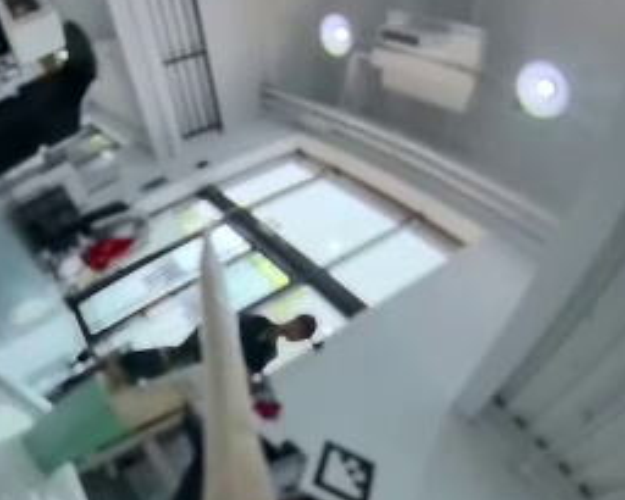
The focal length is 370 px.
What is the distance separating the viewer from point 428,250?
4.61 meters

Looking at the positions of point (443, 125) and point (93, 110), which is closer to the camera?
point (443, 125)

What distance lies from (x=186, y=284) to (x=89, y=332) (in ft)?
4.02

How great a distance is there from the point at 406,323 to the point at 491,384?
111.2 cm

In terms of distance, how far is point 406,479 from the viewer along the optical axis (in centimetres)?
219.6

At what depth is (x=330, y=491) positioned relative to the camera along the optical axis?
23.5cm

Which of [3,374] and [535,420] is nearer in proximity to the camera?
[3,374]

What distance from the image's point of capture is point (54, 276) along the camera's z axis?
12.547 feet

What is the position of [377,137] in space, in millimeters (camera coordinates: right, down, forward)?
(917, -1605, 5475)

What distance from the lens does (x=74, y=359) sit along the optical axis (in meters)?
2.66

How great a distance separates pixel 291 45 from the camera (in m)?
6.75

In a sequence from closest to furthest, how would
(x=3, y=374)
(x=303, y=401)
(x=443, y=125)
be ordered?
(x=3, y=374) → (x=303, y=401) → (x=443, y=125)

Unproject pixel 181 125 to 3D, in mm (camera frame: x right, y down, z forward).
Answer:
(-2144, -2225, 6272)

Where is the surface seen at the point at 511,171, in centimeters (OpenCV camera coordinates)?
(258.7, -112.1, 486.4)

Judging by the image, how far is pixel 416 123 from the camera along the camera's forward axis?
5.80 metres

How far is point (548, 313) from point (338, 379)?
1.62 m

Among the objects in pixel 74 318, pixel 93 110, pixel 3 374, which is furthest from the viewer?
pixel 93 110

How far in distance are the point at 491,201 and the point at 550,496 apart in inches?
128.13

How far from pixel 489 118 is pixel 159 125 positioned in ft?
15.49

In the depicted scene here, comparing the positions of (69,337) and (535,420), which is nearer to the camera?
(535,420)

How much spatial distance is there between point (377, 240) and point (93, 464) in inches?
156.42

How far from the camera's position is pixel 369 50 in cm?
575.3

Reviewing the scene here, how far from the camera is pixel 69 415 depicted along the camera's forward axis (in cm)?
25.6
